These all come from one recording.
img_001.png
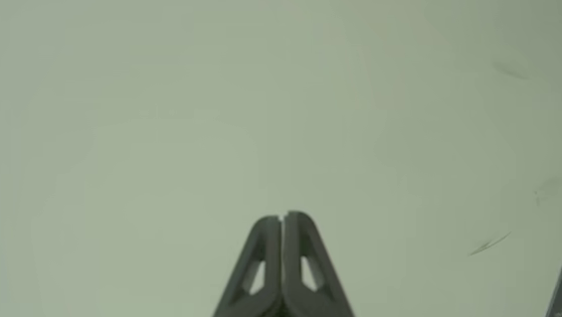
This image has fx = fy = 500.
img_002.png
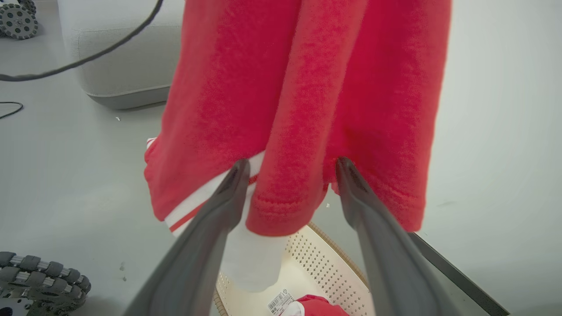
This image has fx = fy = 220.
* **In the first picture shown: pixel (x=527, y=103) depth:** 607 mm
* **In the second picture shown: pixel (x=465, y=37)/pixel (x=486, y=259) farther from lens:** pixel (x=486, y=259)
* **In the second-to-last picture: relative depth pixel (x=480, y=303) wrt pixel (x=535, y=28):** 188 mm
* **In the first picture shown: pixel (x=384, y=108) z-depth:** 578 mm
